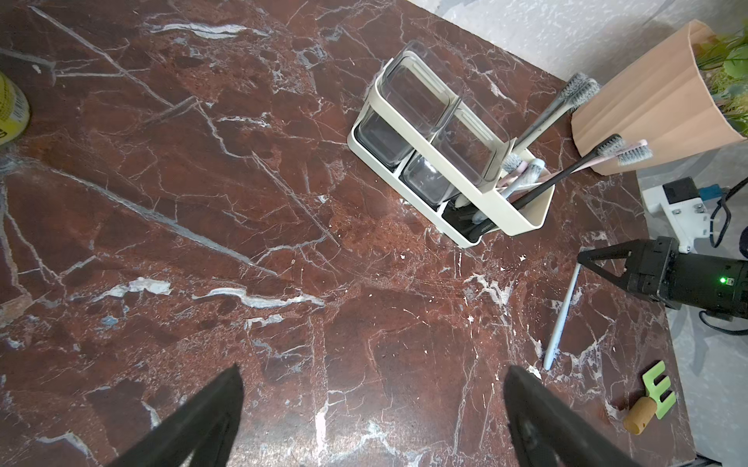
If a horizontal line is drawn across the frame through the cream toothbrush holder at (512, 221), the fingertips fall below it.
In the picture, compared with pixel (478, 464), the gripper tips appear higher.
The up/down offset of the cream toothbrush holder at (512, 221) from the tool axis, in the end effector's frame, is 32mm down.
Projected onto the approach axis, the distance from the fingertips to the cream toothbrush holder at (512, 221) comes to 199mm.
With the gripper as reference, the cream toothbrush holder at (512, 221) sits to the right.
